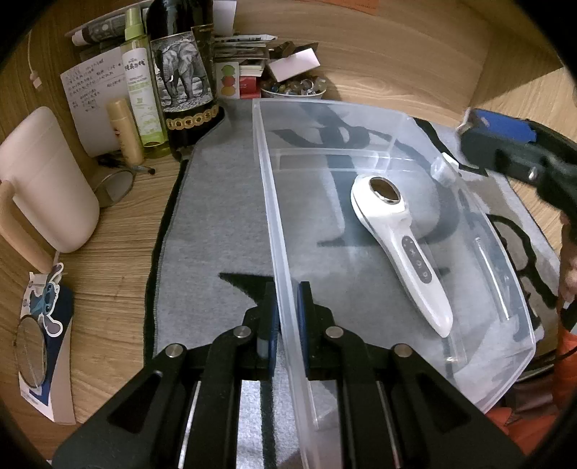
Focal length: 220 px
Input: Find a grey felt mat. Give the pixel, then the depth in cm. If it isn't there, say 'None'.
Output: (216, 223), 18.4 centimeters
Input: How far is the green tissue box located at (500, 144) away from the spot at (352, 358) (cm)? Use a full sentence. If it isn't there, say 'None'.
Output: None
